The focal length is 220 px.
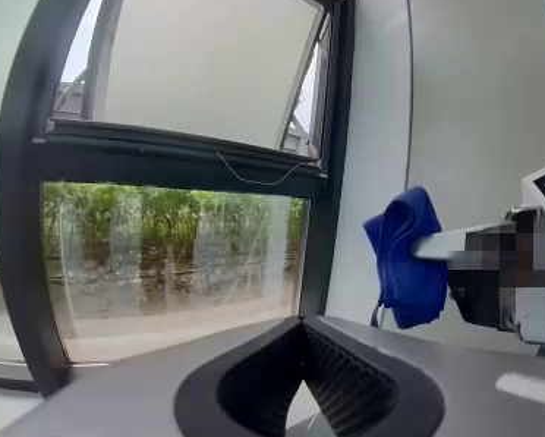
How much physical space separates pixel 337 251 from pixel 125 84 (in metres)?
0.947

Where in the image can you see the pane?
[169,251]

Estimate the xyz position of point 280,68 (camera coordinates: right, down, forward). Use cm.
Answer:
(1.8, -63.1, 82.2)

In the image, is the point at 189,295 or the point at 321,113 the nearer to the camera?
the point at 321,113

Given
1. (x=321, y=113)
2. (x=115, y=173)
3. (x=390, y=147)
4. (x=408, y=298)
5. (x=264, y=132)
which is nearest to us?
(x=408, y=298)

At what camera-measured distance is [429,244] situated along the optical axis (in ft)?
0.604

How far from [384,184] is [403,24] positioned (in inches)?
21.70

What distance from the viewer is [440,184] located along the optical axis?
450mm

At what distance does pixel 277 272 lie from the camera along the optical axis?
3.379 ft

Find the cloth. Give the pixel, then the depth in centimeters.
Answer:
(409, 257), 20.0 centimeters

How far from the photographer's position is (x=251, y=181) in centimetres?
64.0

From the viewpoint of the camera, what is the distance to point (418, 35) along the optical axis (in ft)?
1.509

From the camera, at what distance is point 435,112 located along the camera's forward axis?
44.8 cm

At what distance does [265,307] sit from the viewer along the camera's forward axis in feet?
3.458

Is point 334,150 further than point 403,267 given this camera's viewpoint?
Yes

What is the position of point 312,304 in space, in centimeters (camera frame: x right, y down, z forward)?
(15.5, 34.5, 84.1)

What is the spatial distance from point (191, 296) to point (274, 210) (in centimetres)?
53.2

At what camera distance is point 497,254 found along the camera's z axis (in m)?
0.132

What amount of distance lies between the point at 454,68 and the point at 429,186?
0.332 m
